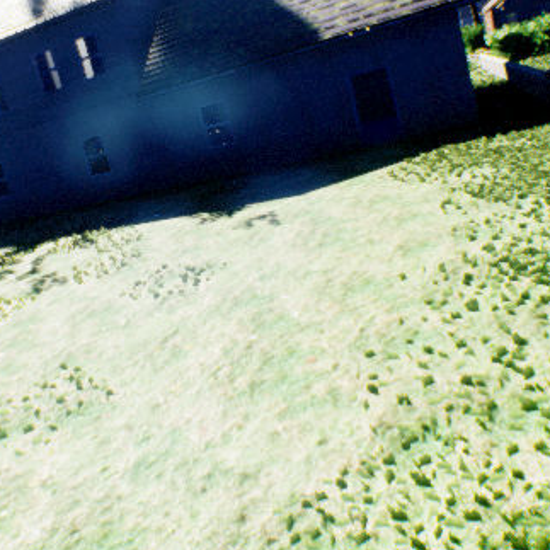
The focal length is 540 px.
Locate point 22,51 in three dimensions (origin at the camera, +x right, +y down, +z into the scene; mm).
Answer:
(-9431, -8341, 18189)

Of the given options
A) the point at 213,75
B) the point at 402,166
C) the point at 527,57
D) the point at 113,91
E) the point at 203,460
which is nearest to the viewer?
the point at 203,460

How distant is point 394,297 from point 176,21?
650 inches

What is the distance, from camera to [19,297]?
10.0 m

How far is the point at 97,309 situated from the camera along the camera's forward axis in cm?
864

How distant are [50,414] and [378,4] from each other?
47.9 feet

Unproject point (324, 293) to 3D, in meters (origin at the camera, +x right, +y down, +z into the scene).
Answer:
(0.58, 0.18, 7.28)

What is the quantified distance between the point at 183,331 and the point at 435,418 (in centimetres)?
349

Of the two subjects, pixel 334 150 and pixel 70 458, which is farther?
pixel 334 150

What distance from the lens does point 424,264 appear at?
7457mm

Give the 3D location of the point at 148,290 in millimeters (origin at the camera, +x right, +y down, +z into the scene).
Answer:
(-2057, 219, 8779)

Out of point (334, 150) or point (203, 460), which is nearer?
point (203, 460)

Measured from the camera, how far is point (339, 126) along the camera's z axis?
55.3ft

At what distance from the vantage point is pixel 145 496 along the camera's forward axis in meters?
4.43

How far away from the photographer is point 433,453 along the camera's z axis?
4.32 m

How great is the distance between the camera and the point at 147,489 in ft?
14.8

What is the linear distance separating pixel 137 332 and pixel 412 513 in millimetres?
4472

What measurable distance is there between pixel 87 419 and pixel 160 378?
874mm

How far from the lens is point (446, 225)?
865cm

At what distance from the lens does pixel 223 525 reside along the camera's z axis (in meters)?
4.04

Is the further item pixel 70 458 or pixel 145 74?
pixel 145 74

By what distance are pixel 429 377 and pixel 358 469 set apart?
115 centimetres

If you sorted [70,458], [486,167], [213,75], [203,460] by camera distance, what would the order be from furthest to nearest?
[213,75] > [486,167] > [70,458] > [203,460]
